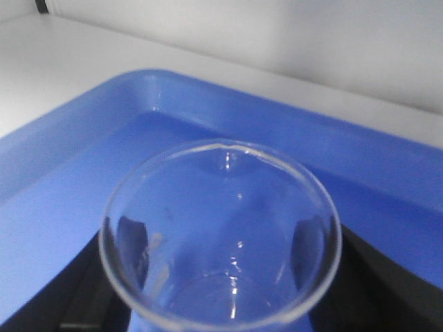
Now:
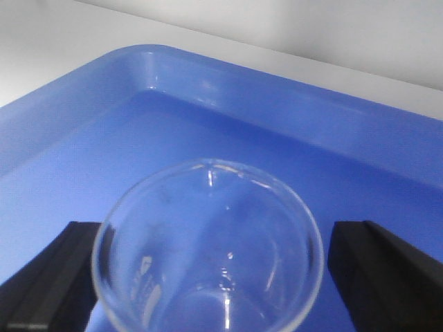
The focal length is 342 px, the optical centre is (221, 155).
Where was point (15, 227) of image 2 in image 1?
[23, 247]
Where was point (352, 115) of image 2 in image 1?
[344, 137]
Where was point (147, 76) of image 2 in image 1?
[148, 98]
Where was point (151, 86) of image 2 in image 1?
[153, 108]
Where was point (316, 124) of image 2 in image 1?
[311, 146]
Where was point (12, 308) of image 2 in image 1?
on the gripper
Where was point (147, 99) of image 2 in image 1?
[148, 120]
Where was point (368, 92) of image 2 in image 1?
[359, 113]
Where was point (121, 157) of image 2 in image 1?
[124, 177]
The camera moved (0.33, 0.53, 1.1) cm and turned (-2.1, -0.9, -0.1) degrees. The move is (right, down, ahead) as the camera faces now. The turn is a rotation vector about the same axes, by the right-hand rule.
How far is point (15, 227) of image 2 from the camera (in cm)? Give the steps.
Same point in image 1: (23, 247)
Lens distortion: small
Corrected for the turn = (23, 247) rotated by (2.1, 0.9, 0.1) degrees = (32, 233)
Parallax in x = 32 - 15 = 17 px
Pixels from centre = 32 - 221 = -189 px
Depth = (focal length * move right - pixels from centre * move ahead) / parallax = (342 * 0.33 - (-189) * 1.1) / 17 = (112.86 - (-207.9)) / 17 = 320.76 / 17 = 18.9 cm
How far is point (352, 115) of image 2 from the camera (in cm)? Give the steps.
Same point in image 1: (344, 137)
Lens distortion: small
Corrected for the turn = (344, 137) rotated by (2.1, 0.9, 0.1) degrees = (350, 124)
Parallax in y = 124 - 115 = 9 px, too small to triangulate
Depth ≈ 22.7 cm
